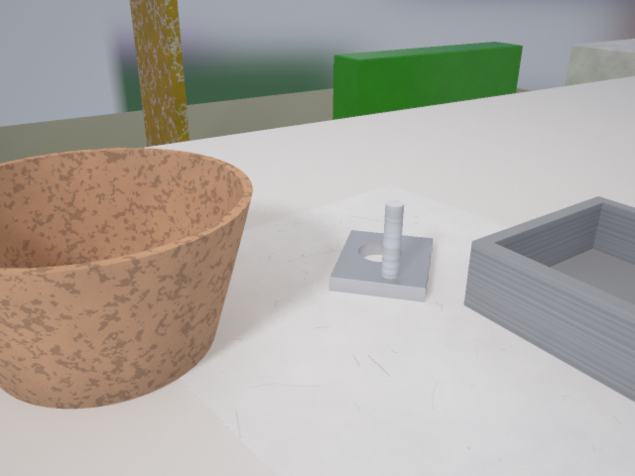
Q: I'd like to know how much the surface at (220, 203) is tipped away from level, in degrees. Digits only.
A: 74
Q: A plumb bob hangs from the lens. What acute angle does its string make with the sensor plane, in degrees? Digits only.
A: 25
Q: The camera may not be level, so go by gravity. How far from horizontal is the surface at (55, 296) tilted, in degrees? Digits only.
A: 75
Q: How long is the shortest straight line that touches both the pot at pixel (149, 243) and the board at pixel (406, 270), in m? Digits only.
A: 0.07
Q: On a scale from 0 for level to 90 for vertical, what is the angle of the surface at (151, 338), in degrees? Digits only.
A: 74
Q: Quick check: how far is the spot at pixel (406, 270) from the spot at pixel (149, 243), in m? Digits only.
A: 0.16
